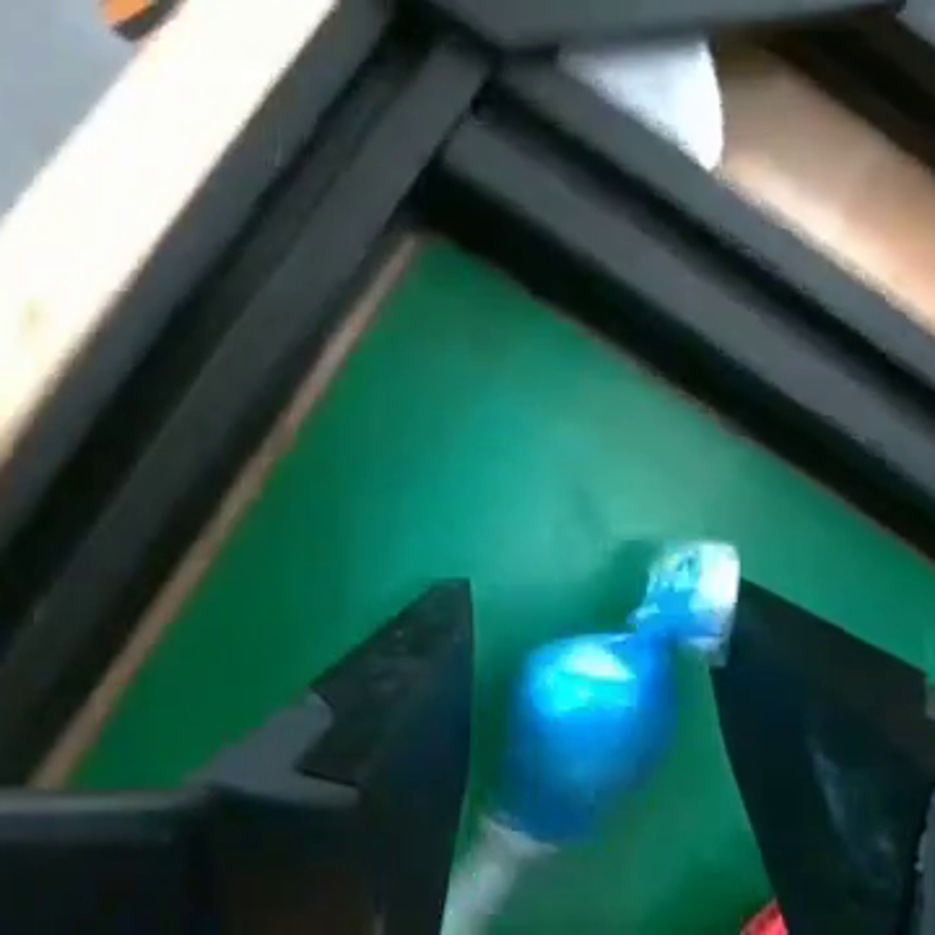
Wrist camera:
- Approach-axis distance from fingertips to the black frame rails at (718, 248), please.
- Approx. 1.7 cm.
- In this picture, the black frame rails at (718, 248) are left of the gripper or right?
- Right.
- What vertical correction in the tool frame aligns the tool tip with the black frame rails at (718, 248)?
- Up: 4.5 cm.
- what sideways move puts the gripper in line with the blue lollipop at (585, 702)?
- Left: 0.3 cm.
